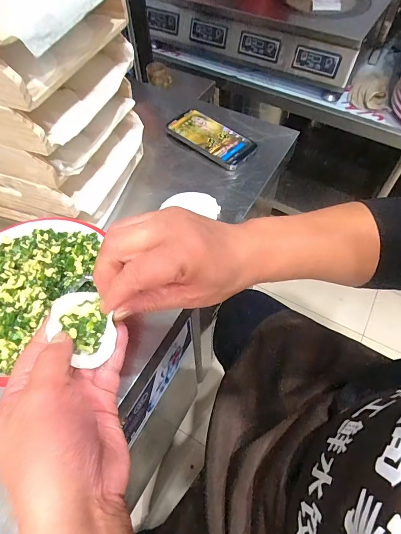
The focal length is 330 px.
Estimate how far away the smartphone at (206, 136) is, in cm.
59.5
